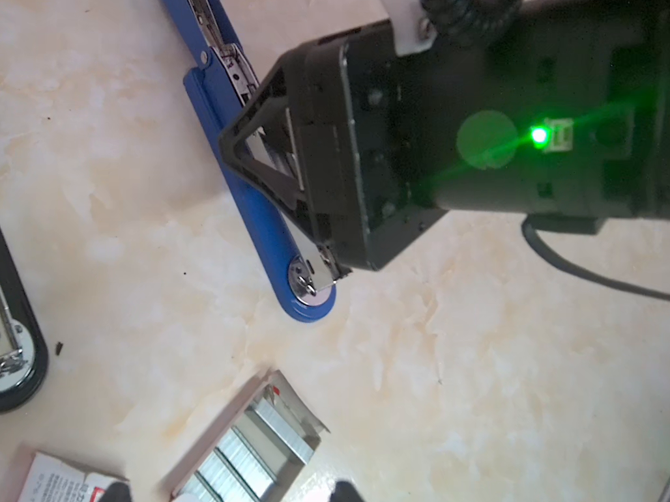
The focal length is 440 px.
Comparing how far the point at column 386, row 301 and the point at column 425, row 44 are from the camera, the farther is the point at column 386, row 301.
The distance from the camera to the point at column 14, row 201 is 17.3 cm.
Measured from the camera, the farther of the point at column 88, row 129 and the point at column 158, row 36 is the point at column 158, row 36.
Looking through the camera, the point at column 38, row 139 is about 18.6 cm away.
The direct distance between the point at column 88, row 129 and the point at column 386, row 301 works out to 19.7 cm.
From the lens, the point at column 141, row 371 is about 18.7 cm away.
The real-world distance between the point at column 141, row 371 and the point at column 425, row 44 is approximately 16.4 cm.
